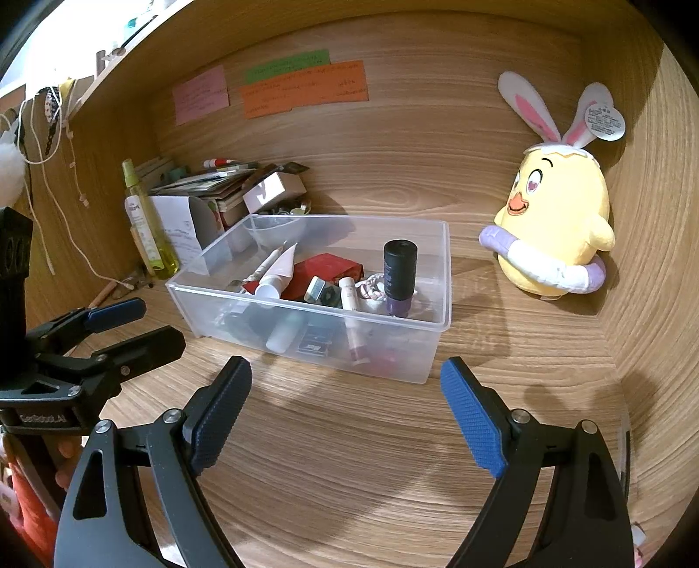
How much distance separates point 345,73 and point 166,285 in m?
0.35

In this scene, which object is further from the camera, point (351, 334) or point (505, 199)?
point (505, 199)

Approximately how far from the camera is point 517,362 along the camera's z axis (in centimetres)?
20.4

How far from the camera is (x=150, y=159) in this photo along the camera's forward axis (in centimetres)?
41.9

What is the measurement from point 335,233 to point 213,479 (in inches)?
11.22

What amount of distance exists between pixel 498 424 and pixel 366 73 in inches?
15.71

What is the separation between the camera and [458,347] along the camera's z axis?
230mm

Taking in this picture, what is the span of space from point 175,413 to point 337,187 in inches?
15.45

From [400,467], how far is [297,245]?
0.930 ft

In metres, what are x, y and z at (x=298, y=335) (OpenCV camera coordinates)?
(-0.037, 0.036, 0.210)

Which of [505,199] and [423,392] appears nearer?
[423,392]

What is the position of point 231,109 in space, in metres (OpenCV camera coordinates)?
(-0.194, -0.311, 0.357)

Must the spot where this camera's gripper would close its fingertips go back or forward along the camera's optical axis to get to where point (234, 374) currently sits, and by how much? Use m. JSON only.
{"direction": "back", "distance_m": 0.032}

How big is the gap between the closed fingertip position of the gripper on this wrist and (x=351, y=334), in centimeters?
5.9

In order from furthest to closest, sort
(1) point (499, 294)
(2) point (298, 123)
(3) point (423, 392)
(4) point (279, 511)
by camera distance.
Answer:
(2) point (298, 123) → (1) point (499, 294) → (3) point (423, 392) → (4) point (279, 511)

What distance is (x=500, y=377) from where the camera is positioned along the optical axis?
196 millimetres

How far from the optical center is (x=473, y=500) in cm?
12.2

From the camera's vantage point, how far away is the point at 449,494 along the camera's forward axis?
0.13m

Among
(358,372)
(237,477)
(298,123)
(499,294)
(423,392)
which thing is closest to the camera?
(237,477)

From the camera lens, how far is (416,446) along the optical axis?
6.46 inches

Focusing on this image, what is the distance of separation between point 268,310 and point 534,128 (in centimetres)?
37.2

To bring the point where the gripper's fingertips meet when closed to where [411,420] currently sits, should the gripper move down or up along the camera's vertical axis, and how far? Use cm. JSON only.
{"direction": "down", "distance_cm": 6.2}

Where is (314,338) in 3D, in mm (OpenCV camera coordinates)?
(-23, 37, 206)

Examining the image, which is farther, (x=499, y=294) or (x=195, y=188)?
(x=195, y=188)

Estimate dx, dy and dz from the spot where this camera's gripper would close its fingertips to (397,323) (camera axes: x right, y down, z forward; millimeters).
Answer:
(32, -15, 36)

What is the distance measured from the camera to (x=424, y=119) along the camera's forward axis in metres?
0.30

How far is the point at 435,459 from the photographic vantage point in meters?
0.15
